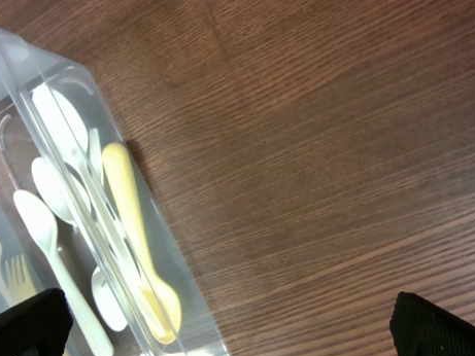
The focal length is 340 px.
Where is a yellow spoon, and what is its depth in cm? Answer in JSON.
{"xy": [116, 161], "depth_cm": 24.7}
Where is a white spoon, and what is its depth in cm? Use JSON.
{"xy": [37, 216], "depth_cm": 26.6}
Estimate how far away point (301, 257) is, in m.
0.246
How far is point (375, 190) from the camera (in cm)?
22.9
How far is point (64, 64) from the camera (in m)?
0.253
